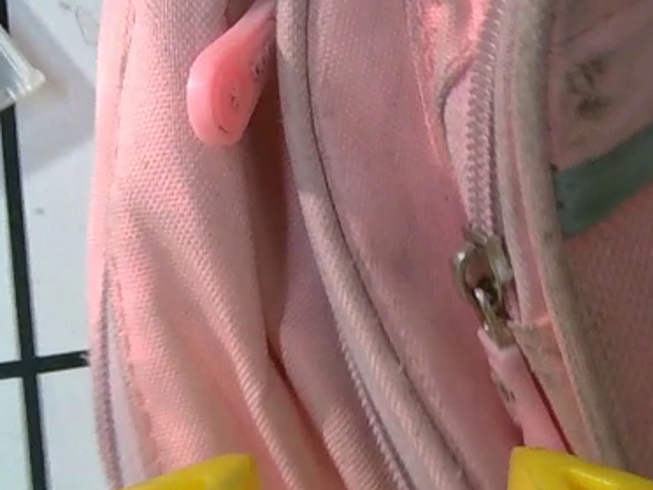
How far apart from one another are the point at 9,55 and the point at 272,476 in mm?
122

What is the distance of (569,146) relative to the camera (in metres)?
0.095

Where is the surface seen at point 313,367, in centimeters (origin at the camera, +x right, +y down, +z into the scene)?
(-0.2, 2.0, 11.2)

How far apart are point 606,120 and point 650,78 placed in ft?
0.038

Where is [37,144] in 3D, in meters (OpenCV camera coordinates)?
(-0.071, -0.025, 0.173)

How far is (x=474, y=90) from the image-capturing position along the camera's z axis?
0.330 ft

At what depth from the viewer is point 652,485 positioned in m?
0.075

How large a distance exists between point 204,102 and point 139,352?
41 millimetres

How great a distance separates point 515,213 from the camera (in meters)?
0.096

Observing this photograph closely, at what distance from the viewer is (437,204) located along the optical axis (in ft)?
0.366

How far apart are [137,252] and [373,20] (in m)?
0.052

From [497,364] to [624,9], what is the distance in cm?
5.6

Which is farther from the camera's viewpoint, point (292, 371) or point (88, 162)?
point (88, 162)

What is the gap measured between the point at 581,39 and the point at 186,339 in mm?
74

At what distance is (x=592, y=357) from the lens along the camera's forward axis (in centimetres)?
10.0

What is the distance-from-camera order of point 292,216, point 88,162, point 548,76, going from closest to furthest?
point 548,76
point 292,216
point 88,162

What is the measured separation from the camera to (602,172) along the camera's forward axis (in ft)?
0.320

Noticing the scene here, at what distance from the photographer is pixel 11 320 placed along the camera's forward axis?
0.166 meters

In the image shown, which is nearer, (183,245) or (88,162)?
(183,245)

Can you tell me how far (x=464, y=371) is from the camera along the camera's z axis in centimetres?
11.0

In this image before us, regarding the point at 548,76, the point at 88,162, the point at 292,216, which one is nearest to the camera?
the point at 548,76

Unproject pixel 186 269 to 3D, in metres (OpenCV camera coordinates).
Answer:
(-0.021, 0.004, 0.108)

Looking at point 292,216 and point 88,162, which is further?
point 88,162
